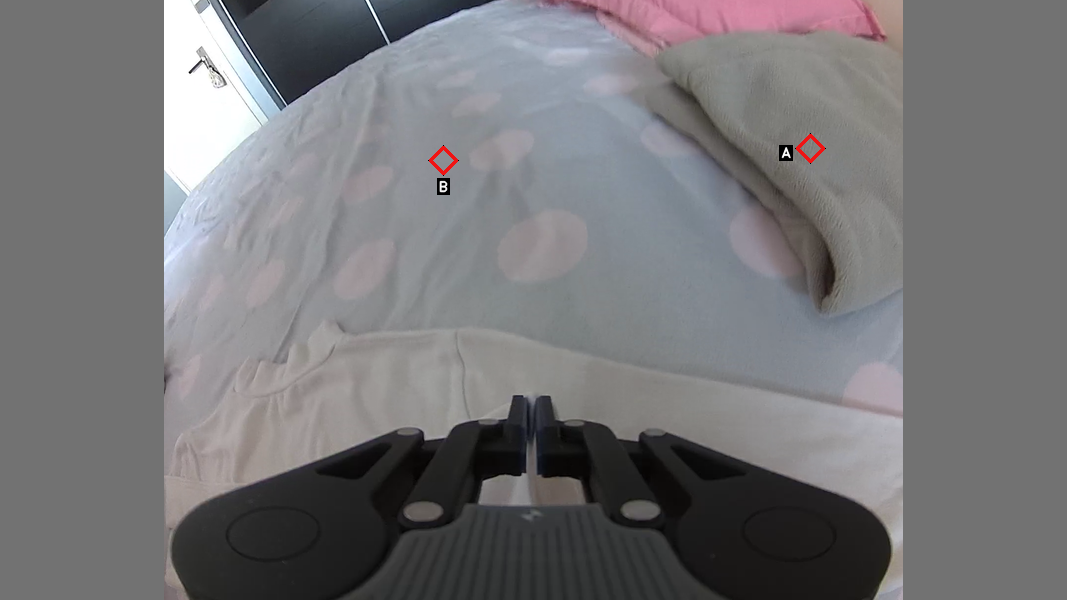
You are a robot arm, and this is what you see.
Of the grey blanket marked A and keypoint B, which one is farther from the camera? keypoint B
